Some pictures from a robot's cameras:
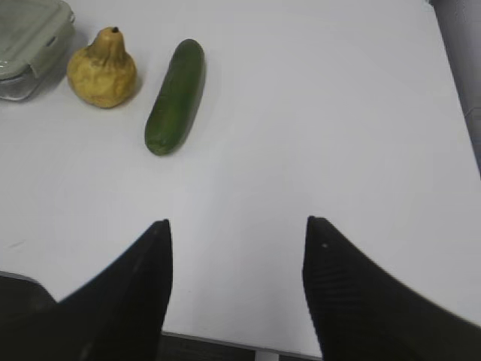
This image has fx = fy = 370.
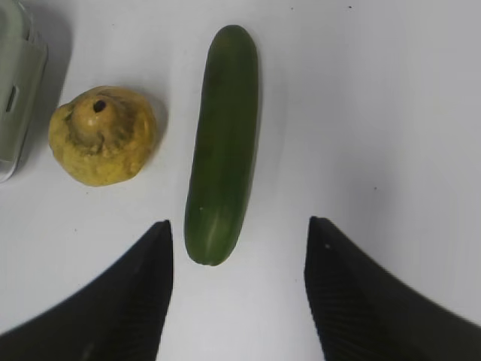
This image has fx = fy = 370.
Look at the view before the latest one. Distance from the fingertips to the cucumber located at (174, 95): 0.31 meters.
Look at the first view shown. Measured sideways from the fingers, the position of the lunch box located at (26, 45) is 0.22 meters left.
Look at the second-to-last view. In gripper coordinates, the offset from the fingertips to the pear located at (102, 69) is 0.14 meters left, 0.01 meters up and 0.30 meters forward.
